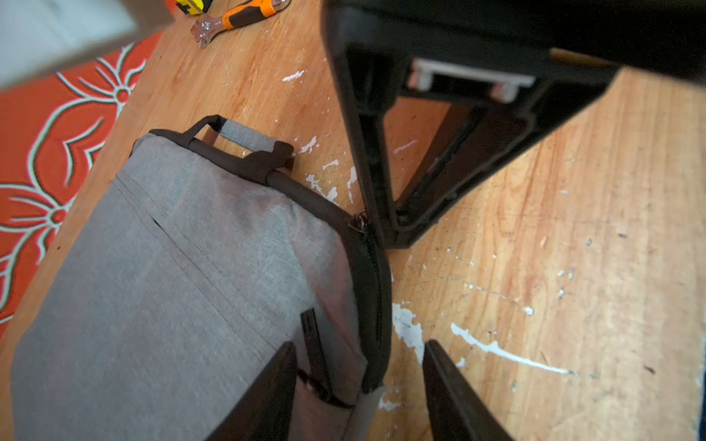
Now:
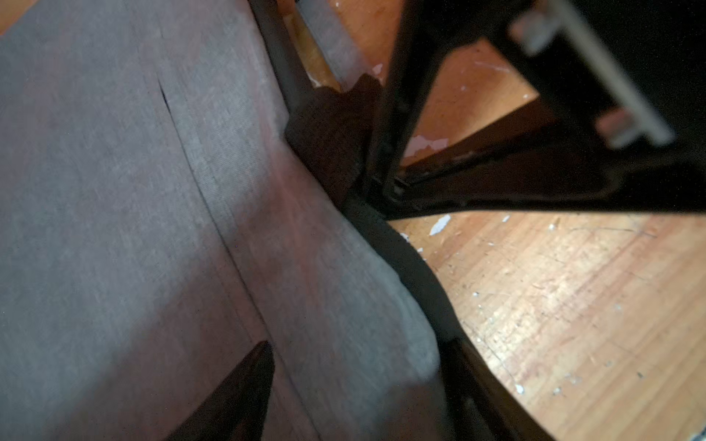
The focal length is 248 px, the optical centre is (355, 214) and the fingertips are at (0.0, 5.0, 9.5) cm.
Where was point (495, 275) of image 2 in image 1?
[456, 225]
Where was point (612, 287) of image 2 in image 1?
[550, 179]
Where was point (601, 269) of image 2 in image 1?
[533, 171]
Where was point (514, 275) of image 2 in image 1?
[470, 216]
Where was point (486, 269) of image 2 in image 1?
[447, 225]
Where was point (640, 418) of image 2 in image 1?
[649, 274]
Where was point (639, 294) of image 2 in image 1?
[575, 172]
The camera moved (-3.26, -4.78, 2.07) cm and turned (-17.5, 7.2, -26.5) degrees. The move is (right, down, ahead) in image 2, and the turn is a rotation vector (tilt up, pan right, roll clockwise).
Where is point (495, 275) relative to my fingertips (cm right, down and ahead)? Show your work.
Match in image 1: (456, 225)
Lens distortion: small
Corrected for the turn = (456, 225) rotated by (17.5, -7.2, 26.5) degrees = (425, 188)
Parallax in y = 188 − 275 = -87 px
Pixels from centre = 188 − 214 = -26 px
Depth = (focal length × move down − pixels from centre × move ahead) / parallax = (248 × (-4.78) − (-26) × 2.07) / (-87) = (-1185.44 − (-53.82)) / (-87) = -1131.62 / (-87) = 13.0 cm
Right of the camera ≈ 7.3 cm
Down from the camera ≈ 3.0 cm
From the fingertips = (right, down, depth) − fingertips = (7.3, 3.0, 13.0) − (0.0, 5.0, 9.5) = (7.3, -2.0, 3.5) cm
Between the fingers? no
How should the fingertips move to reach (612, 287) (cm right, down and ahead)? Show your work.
Match in image 1: (550, 179)
Lens distortion: small
Corrected for the turn = (550, 179) rotated by (17.5, -7.2, 26.5) degrees = (522, 189)
Parallax in y = 189 − 287 = -98 px
Pixels from centre = 189 − 214 = -25 px
Depth = (focal length × move down − pixels from centre × move ahead) / parallax = (248 × (-4.78) − (-25) × 2.07) / (-98) = (-1185.44 − (-51.75)) / (-98) = -1133.69 / (-98) = 11.6 cm
Right of the camera ≈ 12.1 cm
Down from the camera ≈ 3.2 cm
From the fingertips = (right, down, depth) − fingertips = (12.1, 3.2, 11.6) − (0.0, 5.0, 9.5) = (12.1, -1.8, 2.1) cm
Between the fingers? no
